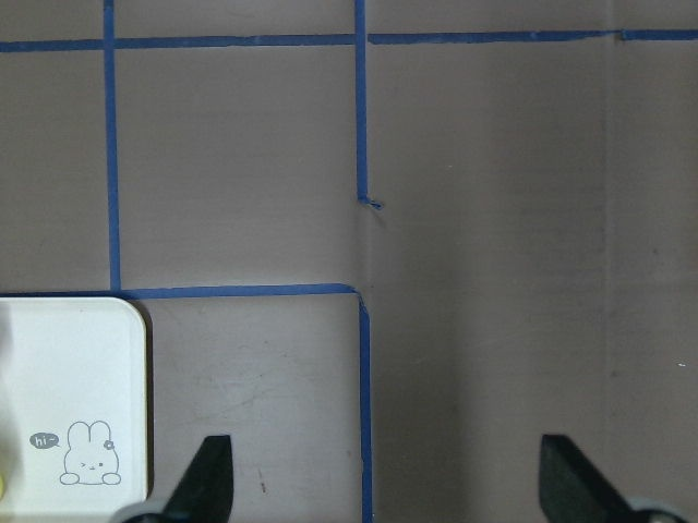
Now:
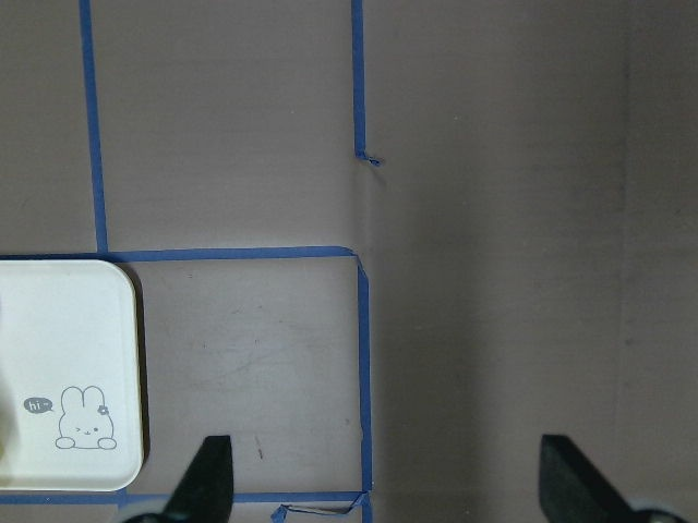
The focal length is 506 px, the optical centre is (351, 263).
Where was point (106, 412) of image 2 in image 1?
[112, 447]
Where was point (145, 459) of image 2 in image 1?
[149, 494]
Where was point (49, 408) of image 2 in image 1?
[55, 443]
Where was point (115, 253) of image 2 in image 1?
[127, 290]
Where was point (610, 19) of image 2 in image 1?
[585, 79]
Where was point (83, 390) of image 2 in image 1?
[90, 425]
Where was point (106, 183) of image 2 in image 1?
[121, 224]
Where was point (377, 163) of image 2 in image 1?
[378, 207]
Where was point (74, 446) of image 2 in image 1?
[78, 481]
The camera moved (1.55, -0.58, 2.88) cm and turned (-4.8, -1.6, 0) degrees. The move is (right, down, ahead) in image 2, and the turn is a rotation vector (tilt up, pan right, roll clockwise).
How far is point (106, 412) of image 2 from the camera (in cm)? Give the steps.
Same point in image 1: (112, 447)
Lens distortion: small
Without the rotation = (112, 447) rotated by (4.8, 1.6, 0) degrees = (135, 398)
Disparity in x = 135 - 106 = 29 px
Pixels from centre = 135 - 351 = -216 px
Depth = (focal length · move right - pixels from centre · move ahead) / disparity = (506 · 1.55 - (-216) · 2.88) / 29 = (784.3 - (-622.08)) / 29 = 1406.38 / 29 = 48.5 cm
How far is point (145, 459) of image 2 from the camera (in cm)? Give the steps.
Same point in image 1: (149, 494)
Lens distortion: small
Without the rotation = (149, 494) rotated by (4.8, 1.6, 0) degrees = (172, 442)
Disparity in x = 172 - 145 = 27 px
Pixels from centre = 172 - 351 = -179 px
Depth = (focal length · move right - pixels from centre · move ahead) / disparity = (506 · 1.55 - (-179) · 2.88) / 27 = (784.3 - (-515.52)) / 27 = 1299.82 / 27 = 48.1 cm
